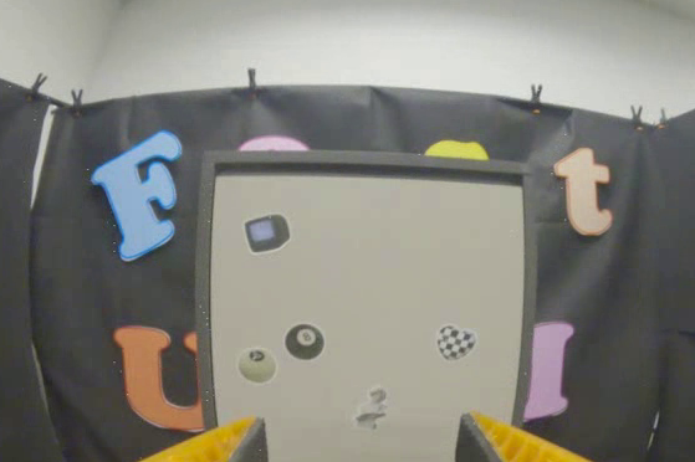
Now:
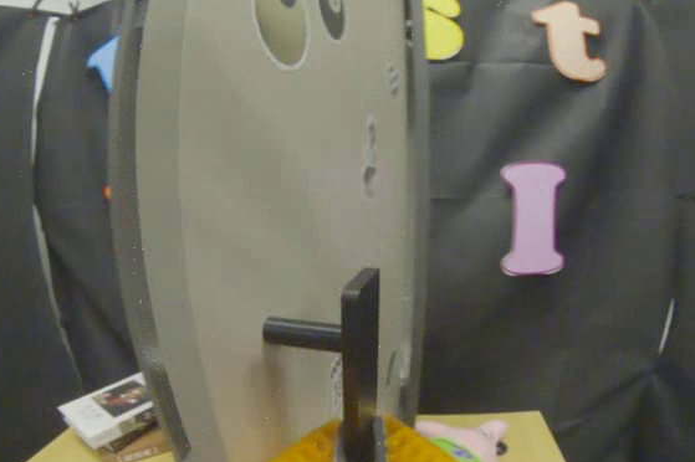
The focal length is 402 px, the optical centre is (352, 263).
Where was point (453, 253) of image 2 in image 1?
hidden
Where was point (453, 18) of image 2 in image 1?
hidden
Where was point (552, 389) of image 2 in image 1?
out of view
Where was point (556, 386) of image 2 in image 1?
out of view
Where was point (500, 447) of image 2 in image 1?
out of view
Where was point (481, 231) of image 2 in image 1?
hidden
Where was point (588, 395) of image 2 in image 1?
out of view
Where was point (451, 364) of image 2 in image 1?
out of view
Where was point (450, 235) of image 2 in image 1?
hidden
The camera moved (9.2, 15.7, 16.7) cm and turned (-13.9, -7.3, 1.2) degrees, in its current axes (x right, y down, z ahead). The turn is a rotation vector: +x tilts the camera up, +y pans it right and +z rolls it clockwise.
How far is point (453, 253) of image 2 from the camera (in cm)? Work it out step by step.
Match in image 1: hidden, so can't triangulate
Estimated depth ≈ 92.7 cm
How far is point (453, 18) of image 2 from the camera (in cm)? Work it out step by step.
Match in image 1: hidden, so can't triangulate
Estimated depth ≈ 76.4 cm
